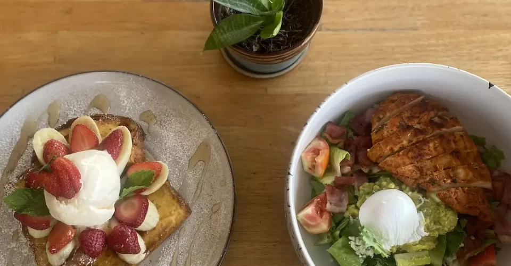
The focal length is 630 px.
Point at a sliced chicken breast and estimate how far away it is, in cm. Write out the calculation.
Position in the image: (413, 136)
Endpoints: (367, 155), (456, 118)
Apparent size = sqrt((456 - 367)**2 + (155 - 118)**2) = 96 px
Actual size ~ 9.9 cm
Distance from the camera = focal length * actual size / apparent size = 630 * 9.9 / 96 = 65.0 cm
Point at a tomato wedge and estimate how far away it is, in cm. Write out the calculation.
Position in the image: (316, 157)
Endpoints: (313, 175), (319, 136)
Apparent size = sqrt((319 - 313)**2 + (175 - 136)**2) = 39 px
Actual size ~ 4.0 cm
Distance from the camera = focal length * actual size / apparent size = 630 * 4.0 / 39 = 64.6 cm
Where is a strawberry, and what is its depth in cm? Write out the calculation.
Position in the image: (63, 179)
Endpoints: (63, 157), (63, 197)
Apparent size = 197 - 157 = 40 px
Actual size ~ 3.9 cm
Distance from the camera = focal length * actual size / apparent size = 630 * 3.9 / 40 = 61.4 cm
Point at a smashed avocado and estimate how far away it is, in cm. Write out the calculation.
Position in the image: (425, 205)
Endpoints: (365, 183), (453, 228)
Apparent size = sqrt((453 - 365)**2 + (228 - 183)**2) = 99 px
Actual size ~ 10.1 cm
Distance from the camera = focal length * actual size / apparent size = 630 * 10.1 / 99 = 64.3 cm
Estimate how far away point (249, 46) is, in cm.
67.2
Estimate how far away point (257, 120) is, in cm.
71.6
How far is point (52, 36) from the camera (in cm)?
74.3
